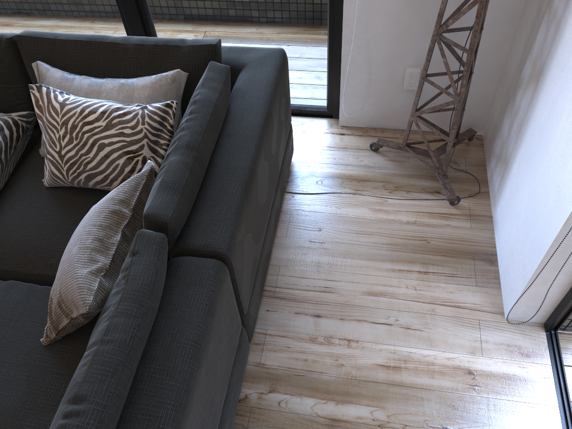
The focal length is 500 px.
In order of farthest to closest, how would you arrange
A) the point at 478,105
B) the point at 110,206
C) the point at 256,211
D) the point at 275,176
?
the point at 478,105
the point at 275,176
the point at 256,211
the point at 110,206

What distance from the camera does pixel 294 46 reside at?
2.27 m

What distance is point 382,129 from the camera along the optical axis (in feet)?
8.00

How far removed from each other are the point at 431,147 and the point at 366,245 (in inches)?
26.3

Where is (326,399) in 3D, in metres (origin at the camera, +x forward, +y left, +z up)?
(1.63, -0.13, -0.58)

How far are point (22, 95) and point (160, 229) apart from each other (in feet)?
3.67

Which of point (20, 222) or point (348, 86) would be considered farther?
point (348, 86)

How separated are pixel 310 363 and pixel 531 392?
2.37 feet

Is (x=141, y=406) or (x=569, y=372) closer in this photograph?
(x=141, y=406)

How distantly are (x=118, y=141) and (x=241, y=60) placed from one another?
0.57 m

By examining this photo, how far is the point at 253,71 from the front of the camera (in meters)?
1.81

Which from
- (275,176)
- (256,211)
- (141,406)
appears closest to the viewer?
(141,406)

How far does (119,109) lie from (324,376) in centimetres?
112

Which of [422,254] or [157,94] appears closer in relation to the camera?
[157,94]

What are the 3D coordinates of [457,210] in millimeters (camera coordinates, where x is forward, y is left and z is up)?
(2095, -724, 48)

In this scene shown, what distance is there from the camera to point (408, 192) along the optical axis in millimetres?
2173

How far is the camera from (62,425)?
0.95m

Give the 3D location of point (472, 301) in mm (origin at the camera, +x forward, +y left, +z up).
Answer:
(1823, -688, -294)

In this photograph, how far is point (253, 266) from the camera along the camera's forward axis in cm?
163

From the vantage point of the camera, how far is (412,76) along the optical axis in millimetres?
2160

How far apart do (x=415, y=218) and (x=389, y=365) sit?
2.20ft

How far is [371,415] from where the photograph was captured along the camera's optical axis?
1590 mm

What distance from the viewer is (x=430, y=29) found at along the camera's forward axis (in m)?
2.01
